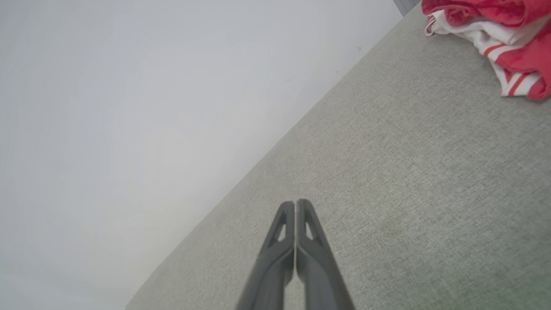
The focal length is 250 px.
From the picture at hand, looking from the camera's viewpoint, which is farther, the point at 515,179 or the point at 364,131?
the point at 364,131

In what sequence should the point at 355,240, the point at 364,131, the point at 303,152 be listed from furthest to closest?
the point at 303,152 > the point at 364,131 > the point at 355,240

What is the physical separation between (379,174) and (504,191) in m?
0.081

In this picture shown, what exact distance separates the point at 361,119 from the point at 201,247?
0.303 metres

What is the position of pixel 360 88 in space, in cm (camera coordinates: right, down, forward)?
(10.3, -8.0, 29.8)

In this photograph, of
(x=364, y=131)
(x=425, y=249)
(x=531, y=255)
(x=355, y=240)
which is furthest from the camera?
(x=364, y=131)

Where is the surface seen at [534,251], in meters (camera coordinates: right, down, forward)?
(0.121, 0.045, 0.104)

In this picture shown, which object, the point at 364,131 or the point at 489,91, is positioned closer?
the point at 489,91

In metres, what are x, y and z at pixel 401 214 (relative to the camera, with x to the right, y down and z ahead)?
(0.085, 0.040, 0.164)

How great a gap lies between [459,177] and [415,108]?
80 mm

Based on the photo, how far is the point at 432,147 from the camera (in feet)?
0.568

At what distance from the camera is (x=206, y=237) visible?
39.8cm

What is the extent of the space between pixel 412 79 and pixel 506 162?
4.92 inches

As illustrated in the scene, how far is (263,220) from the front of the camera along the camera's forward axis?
0.286 metres

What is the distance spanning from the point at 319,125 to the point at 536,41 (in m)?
0.212

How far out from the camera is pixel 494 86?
16.4 centimetres

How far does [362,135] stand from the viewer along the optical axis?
239 millimetres

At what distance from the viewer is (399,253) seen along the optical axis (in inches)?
5.96

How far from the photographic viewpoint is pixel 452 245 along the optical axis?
132 millimetres

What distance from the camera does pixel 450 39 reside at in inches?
8.84

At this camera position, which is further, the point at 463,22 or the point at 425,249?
the point at 463,22

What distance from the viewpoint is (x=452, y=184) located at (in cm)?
14.8

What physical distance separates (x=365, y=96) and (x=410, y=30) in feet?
0.353
